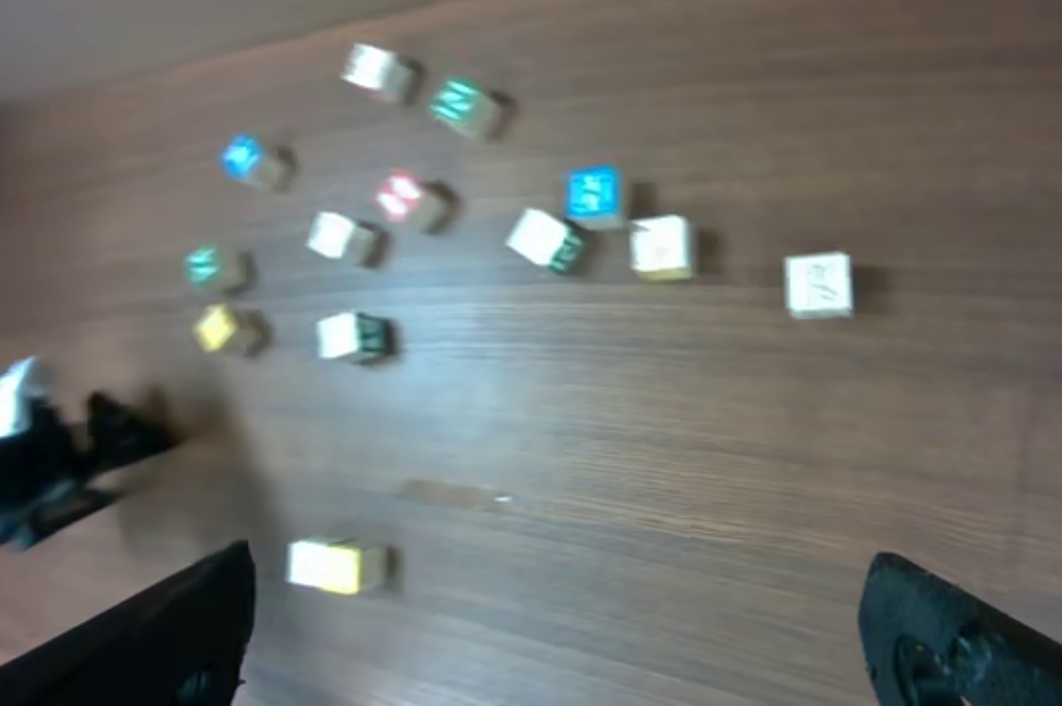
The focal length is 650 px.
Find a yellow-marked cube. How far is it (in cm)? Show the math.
Location: (340, 568)
Opposite edges: (287, 564), (386, 570)
Apparent size = sqrt((386 - 287)**2 + (570 - 564)**2) = 99 px
Actual size ~ 7.1 cm
Depth = focal length * actual size / apparent size = 650 * 7.1 / 99 = 46.6 cm
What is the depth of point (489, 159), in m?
0.47
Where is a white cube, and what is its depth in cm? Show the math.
Location: (816, 272)
Opposite edges: (816, 254), (821, 319)
Apparent size = sqrt((821 - 816)**2 + (319 - 254)**2) = 65 px
Actual size ~ 3.6 cm
Depth = focal length * actual size / apparent size = 650 * 3.6 / 65 = 36.0 cm
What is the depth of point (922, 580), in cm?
8.1
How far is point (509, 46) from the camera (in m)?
0.48
